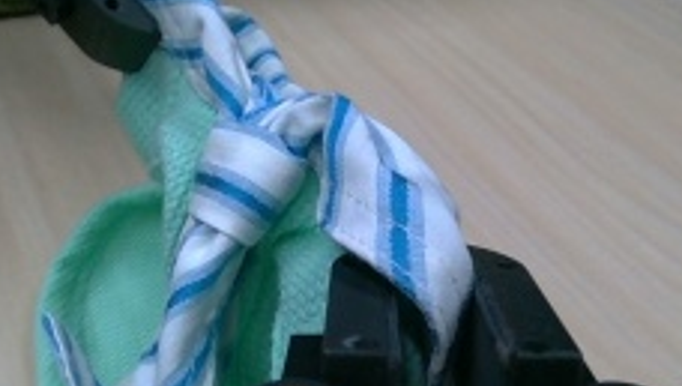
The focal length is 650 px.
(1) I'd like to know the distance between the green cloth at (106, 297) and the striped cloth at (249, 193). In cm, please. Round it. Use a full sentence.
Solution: The direct distance between the green cloth at (106, 297) and the striped cloth at (249, 193) works out to 12 cm.
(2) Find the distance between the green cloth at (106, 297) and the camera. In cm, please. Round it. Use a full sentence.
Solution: From the viewpoint of this photo, the green cloth at (106, 297) is 20 cm away.
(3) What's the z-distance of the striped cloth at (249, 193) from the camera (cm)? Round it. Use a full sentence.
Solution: The camera is separated from the striped cloth at (249, 193) by 10 cm.
